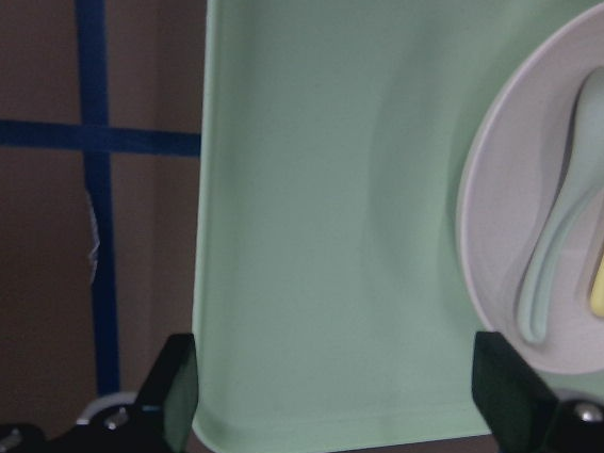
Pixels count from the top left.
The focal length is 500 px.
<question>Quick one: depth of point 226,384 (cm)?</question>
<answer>Around 23.9 centimeters</answer>
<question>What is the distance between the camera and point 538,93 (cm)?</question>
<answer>Around 24.0 centimeters</answer>
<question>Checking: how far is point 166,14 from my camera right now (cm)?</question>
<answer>Around 18.8 centimeters</answer>
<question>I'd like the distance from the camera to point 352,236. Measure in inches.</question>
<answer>Around 9.3 inches</answer>
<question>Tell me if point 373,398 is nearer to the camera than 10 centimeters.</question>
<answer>No</answer>
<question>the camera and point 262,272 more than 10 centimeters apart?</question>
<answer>Yes</answer>
